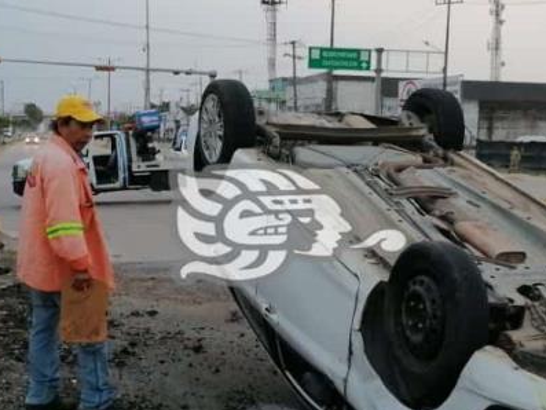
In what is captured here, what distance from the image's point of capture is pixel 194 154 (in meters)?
6.02

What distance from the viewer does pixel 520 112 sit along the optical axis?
73.3 m

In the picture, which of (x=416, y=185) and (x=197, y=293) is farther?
(x=197, y=293)

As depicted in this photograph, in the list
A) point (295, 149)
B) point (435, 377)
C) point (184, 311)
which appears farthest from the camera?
point (184, 311)

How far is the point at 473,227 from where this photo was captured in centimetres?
435

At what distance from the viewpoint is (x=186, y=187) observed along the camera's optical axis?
5.44 m

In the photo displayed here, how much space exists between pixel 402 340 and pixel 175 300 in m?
4.50

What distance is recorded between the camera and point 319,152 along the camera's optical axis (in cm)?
521

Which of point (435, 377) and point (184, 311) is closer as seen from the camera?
point (435, 377)

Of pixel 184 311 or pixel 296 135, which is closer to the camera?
pixel 296 135

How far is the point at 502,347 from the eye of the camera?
3.29 metres

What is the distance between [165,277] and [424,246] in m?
5.89

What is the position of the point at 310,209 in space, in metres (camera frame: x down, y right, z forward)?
(0.02, 0.19, 4.45)

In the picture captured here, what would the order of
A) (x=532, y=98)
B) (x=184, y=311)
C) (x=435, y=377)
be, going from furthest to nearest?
(x=532, y=98), (x=184, y=311), (x=435, y=377)

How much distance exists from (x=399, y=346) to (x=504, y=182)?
2065 mm

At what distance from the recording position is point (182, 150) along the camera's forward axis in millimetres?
26841

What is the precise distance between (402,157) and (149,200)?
15.1 m

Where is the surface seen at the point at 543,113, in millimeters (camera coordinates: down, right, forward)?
(-7763, 23006, 74123)

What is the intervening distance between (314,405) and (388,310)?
0.82 meters

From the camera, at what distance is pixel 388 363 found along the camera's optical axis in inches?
138

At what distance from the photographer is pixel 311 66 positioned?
157 feet

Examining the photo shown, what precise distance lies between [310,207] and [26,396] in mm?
1785

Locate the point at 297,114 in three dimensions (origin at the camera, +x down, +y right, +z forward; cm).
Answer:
(-61, 17, 595)
